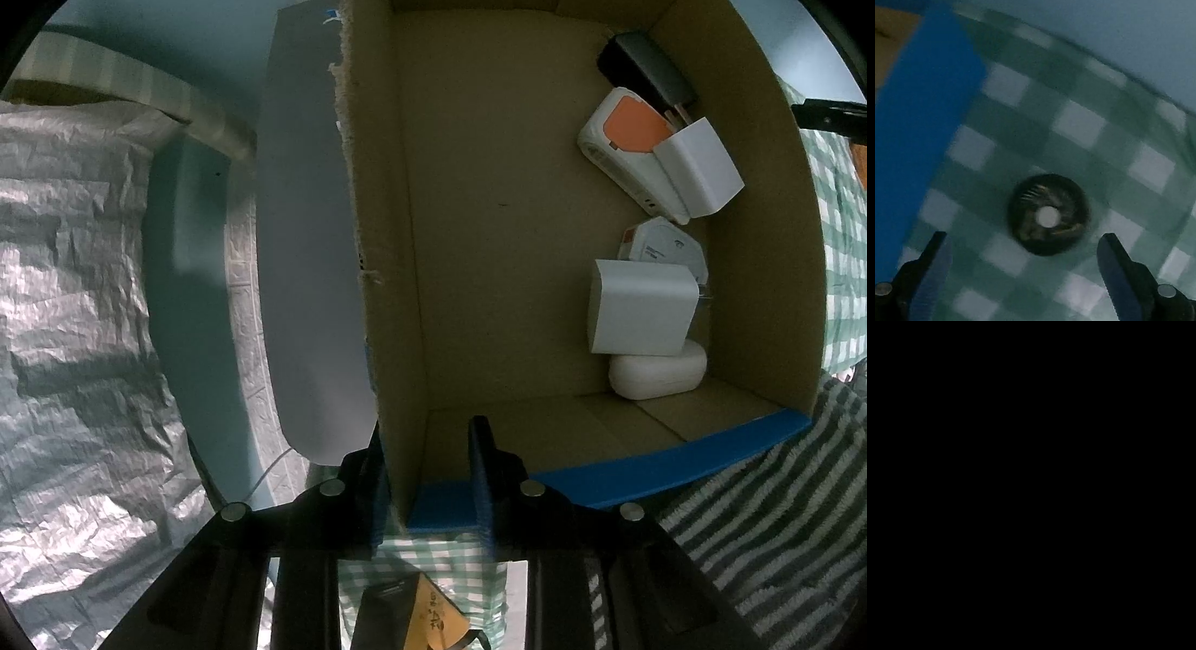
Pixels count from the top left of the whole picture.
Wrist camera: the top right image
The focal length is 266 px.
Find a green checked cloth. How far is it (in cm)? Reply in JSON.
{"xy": [1142, 159], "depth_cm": 20.0}
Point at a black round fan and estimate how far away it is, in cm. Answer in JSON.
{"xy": [1048, 214], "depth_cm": 17.9}
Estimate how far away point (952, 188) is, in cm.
21.4
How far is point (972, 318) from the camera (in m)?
0.208
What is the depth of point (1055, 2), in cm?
15.9
